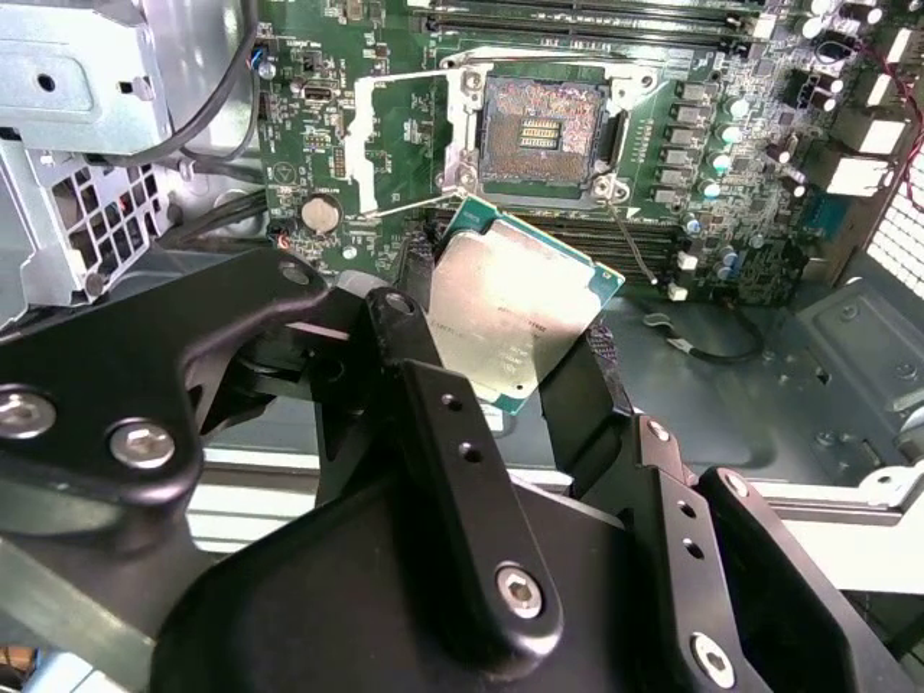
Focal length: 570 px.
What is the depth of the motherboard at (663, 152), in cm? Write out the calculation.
Actual span ≈ 30.5 cm
Edge pixels: (262, 152), (897, 152)
Span in pixels = 897 − 262 = 635 px
Distance = focal length × actual span / span in pixels = 570 × 30.5 / 635 = 27.4 cm
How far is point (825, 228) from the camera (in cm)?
30.1
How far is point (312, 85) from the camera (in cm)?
27.5
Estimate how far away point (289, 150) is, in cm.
29.5
